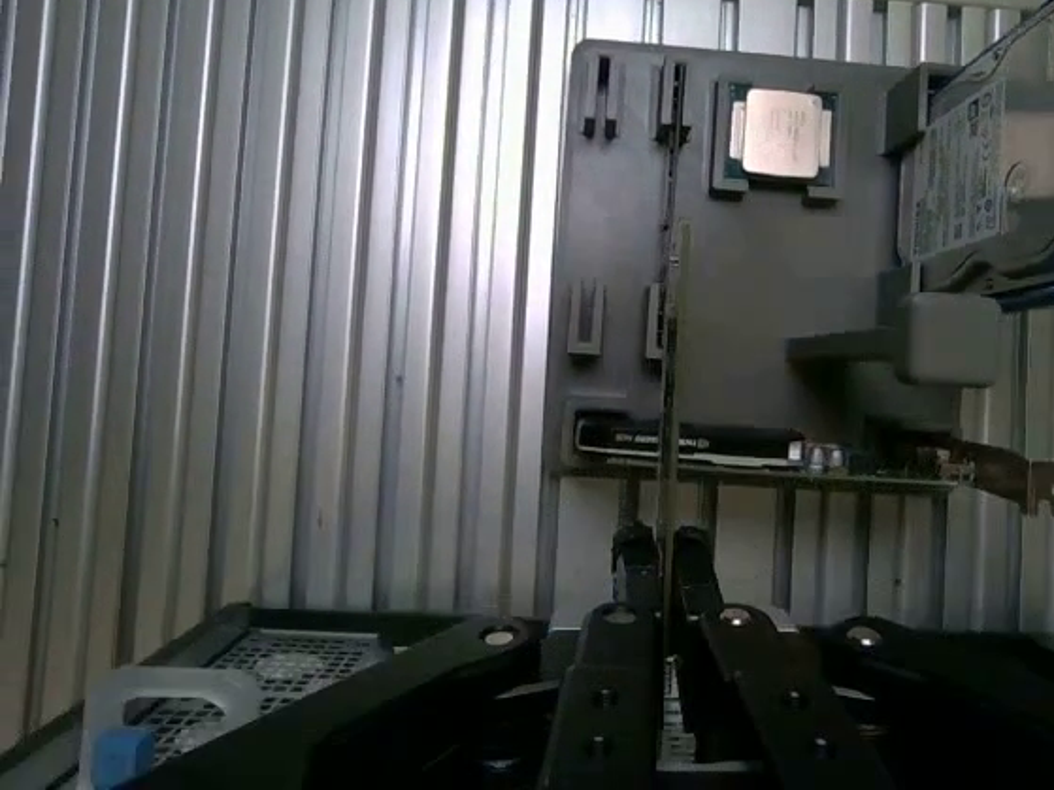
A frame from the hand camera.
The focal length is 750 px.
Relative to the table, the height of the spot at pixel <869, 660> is 26.8 cm.
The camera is 36.7 cm above the table.
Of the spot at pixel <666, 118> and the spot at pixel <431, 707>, the spot at pixel <666, 118> is lower.
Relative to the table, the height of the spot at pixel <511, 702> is 26.5 cm.
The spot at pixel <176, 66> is 0.0 cm above the table.
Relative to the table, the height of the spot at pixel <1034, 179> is 12.9 cm.
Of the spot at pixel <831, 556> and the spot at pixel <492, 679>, the spot at pixel <492, 679> is higher.
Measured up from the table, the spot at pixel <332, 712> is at 28.0 cm.
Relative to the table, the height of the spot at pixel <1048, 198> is 13.6 cm.
